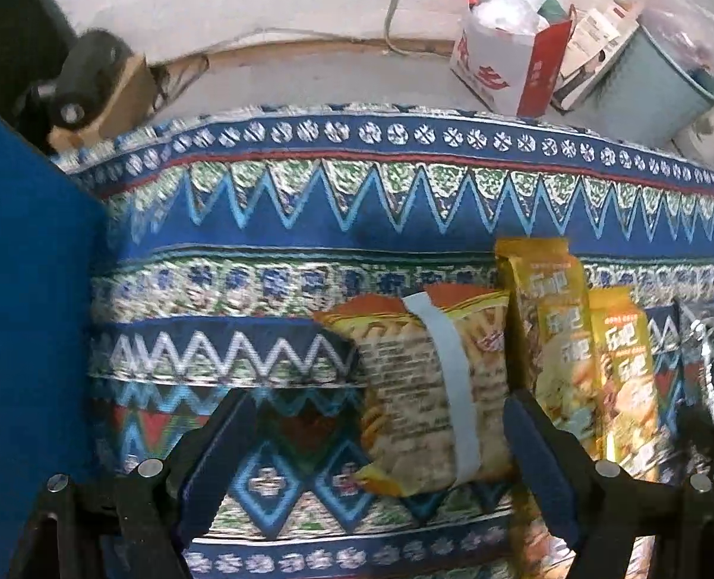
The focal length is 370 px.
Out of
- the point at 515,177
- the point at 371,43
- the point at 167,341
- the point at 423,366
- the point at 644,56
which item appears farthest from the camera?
the point at 371,43

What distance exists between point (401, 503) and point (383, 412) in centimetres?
6.5

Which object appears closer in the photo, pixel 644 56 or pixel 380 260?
pixel 380 260

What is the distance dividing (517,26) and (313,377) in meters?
0.551

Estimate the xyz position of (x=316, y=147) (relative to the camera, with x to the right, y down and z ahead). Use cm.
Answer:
(-2.0, -7.0, 16.9)

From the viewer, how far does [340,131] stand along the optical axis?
0.170 m

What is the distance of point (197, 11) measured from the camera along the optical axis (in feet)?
1.750

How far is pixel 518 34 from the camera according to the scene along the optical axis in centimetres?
39.4

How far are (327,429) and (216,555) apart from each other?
0.082m

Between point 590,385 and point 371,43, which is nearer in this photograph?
point 590,385

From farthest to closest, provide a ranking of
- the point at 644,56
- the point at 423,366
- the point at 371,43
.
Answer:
the point at 371,43 > the point at 644,56 > the point at 423,366

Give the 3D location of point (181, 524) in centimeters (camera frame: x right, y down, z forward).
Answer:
(-3.7, 4.9, 5.8)

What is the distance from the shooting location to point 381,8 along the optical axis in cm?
56.7

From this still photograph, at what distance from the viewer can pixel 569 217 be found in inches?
6.87

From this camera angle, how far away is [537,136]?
0.559 ft

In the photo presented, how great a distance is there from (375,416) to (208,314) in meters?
0.084

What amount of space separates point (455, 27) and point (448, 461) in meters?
0.797

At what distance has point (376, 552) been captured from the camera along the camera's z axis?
13.6 cm

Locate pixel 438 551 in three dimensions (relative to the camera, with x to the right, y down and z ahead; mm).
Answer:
(37, 126, 139)

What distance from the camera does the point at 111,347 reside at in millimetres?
158

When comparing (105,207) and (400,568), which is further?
(105,207)

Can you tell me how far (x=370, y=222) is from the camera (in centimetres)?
17.0

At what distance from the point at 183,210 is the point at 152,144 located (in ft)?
0.208
